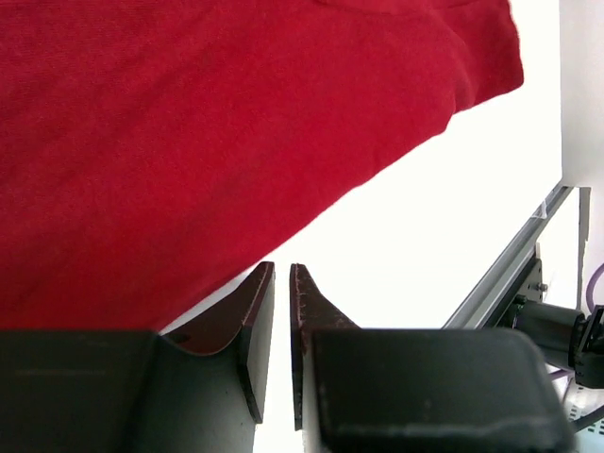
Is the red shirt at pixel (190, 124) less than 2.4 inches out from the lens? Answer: Nope
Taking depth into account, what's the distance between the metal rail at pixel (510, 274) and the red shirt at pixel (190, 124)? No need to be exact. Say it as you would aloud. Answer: Fifteen inches
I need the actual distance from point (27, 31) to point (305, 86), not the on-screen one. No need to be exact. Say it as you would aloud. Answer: Four inches
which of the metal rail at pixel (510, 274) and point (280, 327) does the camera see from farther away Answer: The metal rail at pixel (510, 274)
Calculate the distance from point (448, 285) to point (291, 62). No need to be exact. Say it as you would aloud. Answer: Nine inches
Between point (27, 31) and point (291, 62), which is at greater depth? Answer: Point (291, 62)
